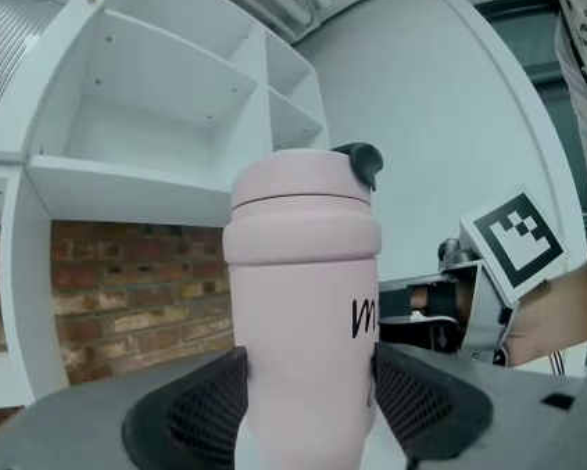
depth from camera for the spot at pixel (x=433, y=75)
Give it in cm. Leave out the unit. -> 69.6
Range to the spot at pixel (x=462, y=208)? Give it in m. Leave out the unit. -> 0.650
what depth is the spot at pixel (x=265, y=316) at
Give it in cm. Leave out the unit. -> 8.1
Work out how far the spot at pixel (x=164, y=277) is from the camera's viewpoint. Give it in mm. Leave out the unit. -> 502
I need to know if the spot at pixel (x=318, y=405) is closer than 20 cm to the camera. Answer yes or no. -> Yes.
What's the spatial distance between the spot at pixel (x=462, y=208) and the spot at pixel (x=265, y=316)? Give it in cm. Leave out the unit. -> 87.3
